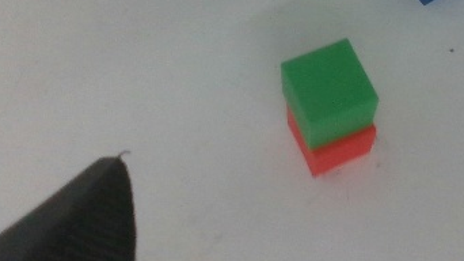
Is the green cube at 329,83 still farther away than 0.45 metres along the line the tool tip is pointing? No.
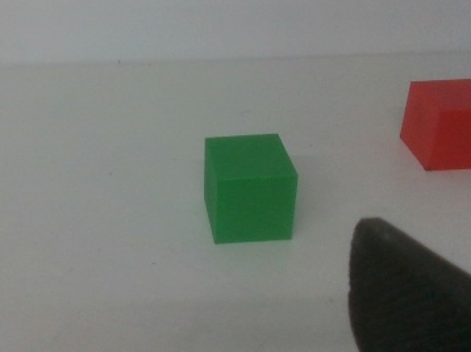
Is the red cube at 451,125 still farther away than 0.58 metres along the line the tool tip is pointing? No.
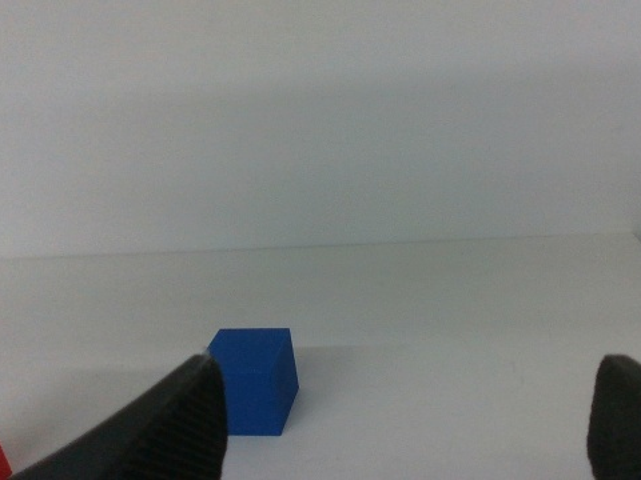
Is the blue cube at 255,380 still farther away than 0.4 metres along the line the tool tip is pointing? No.
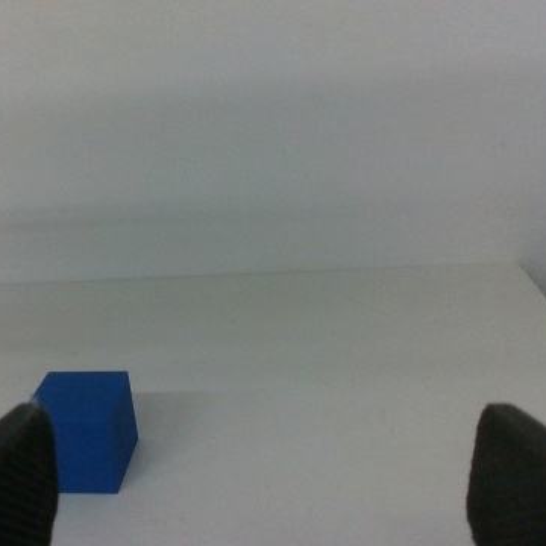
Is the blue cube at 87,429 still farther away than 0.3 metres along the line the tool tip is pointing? No.
